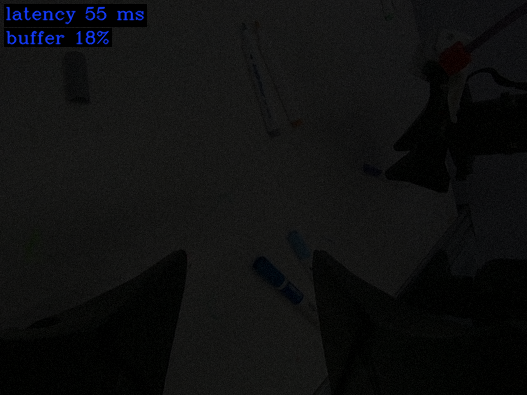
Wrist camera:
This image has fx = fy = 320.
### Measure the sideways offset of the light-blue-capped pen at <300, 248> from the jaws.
right 0.042 m

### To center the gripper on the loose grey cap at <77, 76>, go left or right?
left

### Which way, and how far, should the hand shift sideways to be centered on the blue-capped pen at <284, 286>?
right 0.023 m

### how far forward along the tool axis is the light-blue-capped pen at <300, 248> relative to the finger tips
0.102 m

